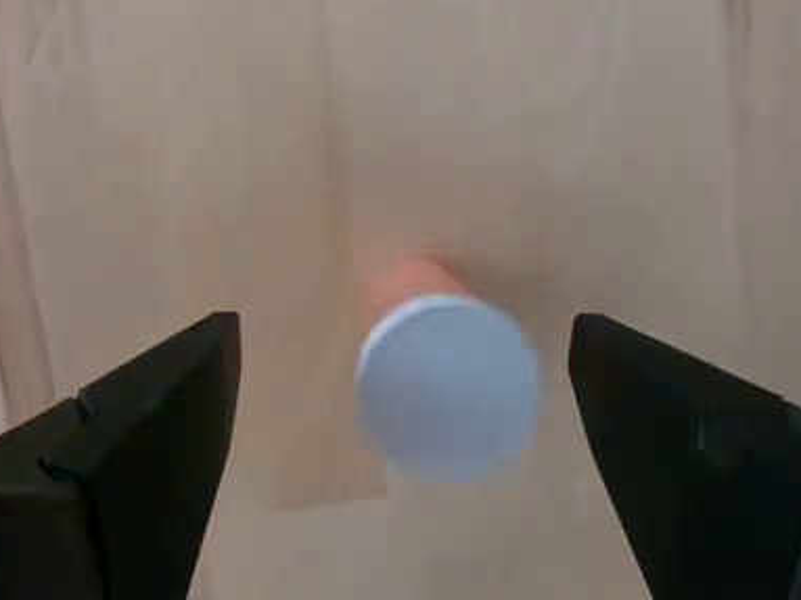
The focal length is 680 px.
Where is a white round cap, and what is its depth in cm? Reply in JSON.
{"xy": [448, 385], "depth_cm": 9.6}
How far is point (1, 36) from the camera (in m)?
0.152
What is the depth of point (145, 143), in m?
0.155
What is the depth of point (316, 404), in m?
0.161
